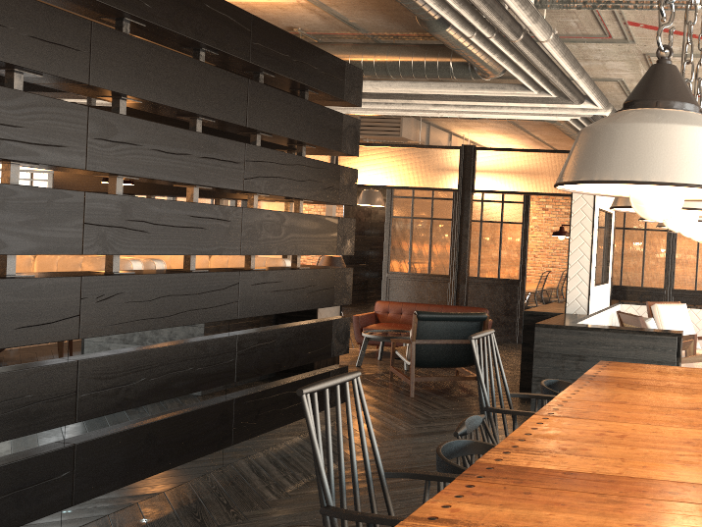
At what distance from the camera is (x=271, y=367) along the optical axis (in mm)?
5737

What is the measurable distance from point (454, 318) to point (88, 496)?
3963mm

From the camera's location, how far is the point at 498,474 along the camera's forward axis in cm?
233

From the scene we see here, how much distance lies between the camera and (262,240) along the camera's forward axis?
5556mm

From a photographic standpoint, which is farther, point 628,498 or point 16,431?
point 16,431

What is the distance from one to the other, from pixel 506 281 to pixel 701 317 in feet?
11.3

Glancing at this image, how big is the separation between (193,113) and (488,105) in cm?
353

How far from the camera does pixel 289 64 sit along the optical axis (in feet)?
18.8

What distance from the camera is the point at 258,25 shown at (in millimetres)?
5378

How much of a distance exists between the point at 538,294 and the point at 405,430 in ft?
23.5

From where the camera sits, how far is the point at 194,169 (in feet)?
16.2

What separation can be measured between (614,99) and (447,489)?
7.24m

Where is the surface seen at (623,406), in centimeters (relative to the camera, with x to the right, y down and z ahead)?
(111, 61, 328)

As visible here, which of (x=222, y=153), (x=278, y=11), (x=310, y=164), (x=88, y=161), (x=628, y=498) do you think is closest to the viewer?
(x=628, y=498)

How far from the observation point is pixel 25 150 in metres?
3.96

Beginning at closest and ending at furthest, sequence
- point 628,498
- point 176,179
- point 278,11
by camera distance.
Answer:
1. point 628,498
2. point 176,179
3. point 278,11

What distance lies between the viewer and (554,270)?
15279mm

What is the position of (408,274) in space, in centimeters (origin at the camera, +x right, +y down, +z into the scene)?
(86, 16, 1256)

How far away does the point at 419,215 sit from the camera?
1249cm

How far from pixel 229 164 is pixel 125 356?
1288 mm

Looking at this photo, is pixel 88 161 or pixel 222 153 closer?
pixel 88 161

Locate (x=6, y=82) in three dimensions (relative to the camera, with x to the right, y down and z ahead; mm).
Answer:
(-1386, -763, 4070)

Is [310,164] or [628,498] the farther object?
[310,164]
